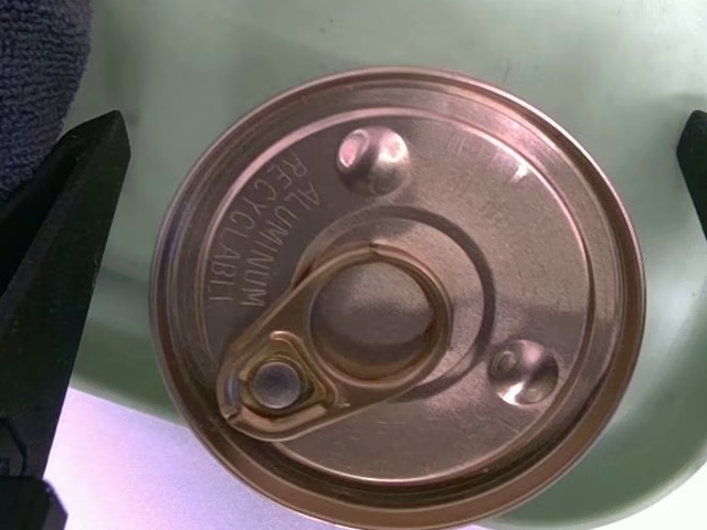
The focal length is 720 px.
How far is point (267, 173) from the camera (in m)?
0.10
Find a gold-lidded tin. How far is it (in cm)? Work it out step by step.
Pixel: (399, 288)
Endpoints: (170, 208), (623, 390)
Apparent size = √((623 - 170)² + (390 - 208)²) = 488 px
True size ≈ 7.2 cm
Distance from the camera = focal length × true size / apparent size = 720 × 7.2 / 488 = 10.6 cm
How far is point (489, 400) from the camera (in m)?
0.11
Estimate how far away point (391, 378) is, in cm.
10.6
